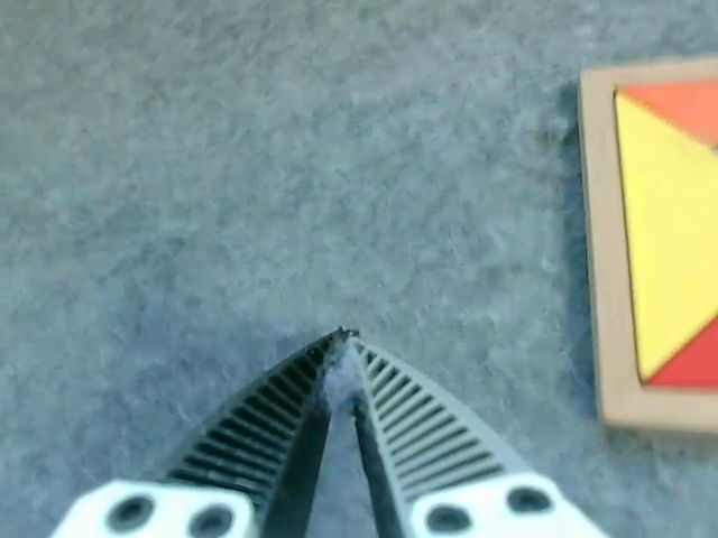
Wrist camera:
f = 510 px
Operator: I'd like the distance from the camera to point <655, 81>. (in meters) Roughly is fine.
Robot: 0.17 m.
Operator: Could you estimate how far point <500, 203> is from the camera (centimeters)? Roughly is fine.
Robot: 18 cm.
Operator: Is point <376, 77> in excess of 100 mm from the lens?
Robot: Yes.
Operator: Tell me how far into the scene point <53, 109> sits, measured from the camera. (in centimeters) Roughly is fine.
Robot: 26 cm.
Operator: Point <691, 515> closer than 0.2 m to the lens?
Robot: Yes.
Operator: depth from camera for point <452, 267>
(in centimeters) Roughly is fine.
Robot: 17 cm.
